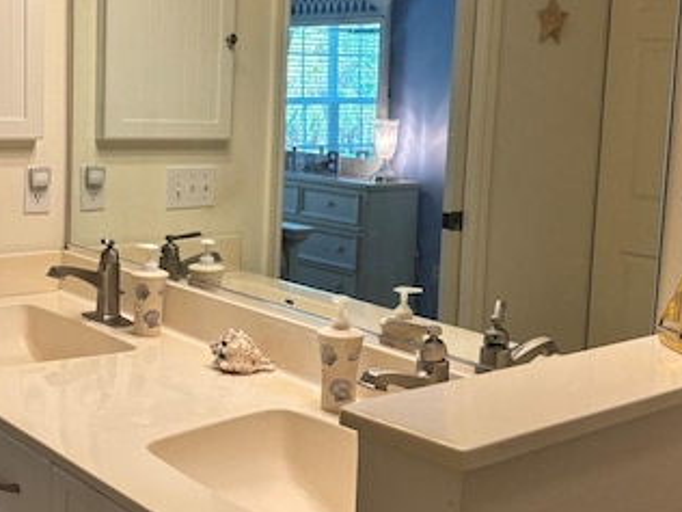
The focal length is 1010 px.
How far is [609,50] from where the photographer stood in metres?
1.44

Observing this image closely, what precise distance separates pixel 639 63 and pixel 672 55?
0.05m

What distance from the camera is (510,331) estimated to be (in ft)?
5.20

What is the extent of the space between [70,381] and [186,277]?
0.51m

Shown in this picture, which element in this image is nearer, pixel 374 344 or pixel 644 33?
pixel 644 33

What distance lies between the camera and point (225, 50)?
84.5 inches

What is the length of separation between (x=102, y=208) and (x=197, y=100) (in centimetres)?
38

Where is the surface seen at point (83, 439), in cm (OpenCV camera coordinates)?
(-36, 26, 139)

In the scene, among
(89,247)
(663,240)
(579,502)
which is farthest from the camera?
(89,247)

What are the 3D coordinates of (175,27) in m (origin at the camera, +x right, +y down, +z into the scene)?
(-0.38, -0.52, 2.25)

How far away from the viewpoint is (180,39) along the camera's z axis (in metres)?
2.25

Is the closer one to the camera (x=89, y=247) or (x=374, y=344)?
(x=374, y=344)

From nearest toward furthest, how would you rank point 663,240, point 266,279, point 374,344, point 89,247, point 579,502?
point 579,502 → point 663,240 → point 374,344 → point 266,279 → point 89,247

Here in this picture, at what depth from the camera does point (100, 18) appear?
233cm

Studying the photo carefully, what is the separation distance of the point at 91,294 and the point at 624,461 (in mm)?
1531

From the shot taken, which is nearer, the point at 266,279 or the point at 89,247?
the point at 266,279

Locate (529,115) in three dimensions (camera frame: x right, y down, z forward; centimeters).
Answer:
(29, -22, 157)

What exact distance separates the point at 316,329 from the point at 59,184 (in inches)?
37.2

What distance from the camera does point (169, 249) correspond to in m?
2.20

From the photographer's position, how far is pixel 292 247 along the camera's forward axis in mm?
1975

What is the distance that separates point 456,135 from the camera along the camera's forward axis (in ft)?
5.49

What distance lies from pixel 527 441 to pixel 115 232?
1613mm

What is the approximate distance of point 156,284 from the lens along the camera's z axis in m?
2.04
